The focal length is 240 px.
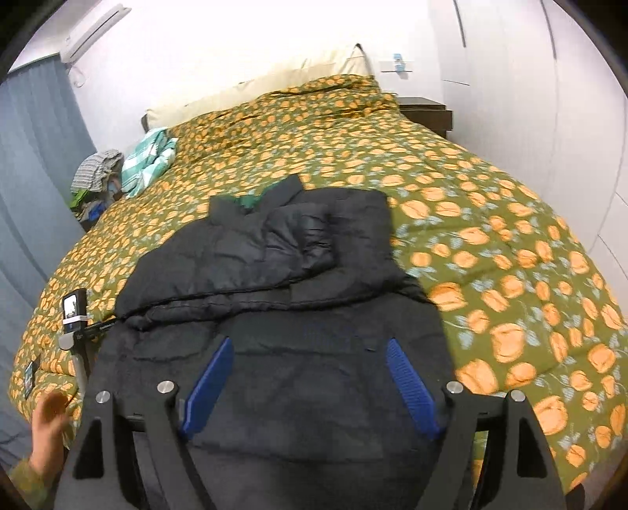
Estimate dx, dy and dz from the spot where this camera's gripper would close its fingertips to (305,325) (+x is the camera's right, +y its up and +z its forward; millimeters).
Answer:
(-5, -21, 116)

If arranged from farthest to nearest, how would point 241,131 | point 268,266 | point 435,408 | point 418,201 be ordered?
point 241,131 → point 418,201 → point 268,266 → point 435,408

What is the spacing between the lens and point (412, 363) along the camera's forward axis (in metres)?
0.084

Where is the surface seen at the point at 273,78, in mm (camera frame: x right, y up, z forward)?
(-222, 1183, 1129)

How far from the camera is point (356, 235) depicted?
1.047 feet

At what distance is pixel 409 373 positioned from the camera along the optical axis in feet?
0.273

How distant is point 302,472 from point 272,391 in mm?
77

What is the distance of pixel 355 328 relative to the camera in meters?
0.231

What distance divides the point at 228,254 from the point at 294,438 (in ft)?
0.807

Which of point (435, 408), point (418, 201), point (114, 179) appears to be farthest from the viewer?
point (114, 179)

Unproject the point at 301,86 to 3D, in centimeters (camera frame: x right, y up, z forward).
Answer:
(-5.1, 109.5, 112.7)

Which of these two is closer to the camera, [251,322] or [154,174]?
[251,322]

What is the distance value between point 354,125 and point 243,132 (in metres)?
0.593

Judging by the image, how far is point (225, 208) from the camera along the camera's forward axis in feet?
1.512

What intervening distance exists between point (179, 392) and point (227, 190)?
2.279 ft

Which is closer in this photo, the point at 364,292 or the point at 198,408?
the point at 198,408

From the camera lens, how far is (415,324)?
0.667 feet

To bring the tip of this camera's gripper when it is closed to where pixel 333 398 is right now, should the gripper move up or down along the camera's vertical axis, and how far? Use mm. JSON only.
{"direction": "down", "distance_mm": 67}

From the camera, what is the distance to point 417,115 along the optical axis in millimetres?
1078

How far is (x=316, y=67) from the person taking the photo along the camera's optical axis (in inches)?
43.00

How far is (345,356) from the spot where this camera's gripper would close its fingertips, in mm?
87

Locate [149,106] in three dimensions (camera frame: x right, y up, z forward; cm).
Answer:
(-121.2, 123.7, 120.1)

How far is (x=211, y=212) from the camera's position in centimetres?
46.3

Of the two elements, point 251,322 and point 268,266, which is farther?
point 268,266

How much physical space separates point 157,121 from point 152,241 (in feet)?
4.644

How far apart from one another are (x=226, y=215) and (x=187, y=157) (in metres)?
1.010

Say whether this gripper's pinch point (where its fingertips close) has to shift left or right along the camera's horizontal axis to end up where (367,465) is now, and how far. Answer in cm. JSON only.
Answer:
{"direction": "right", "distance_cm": 4.0}
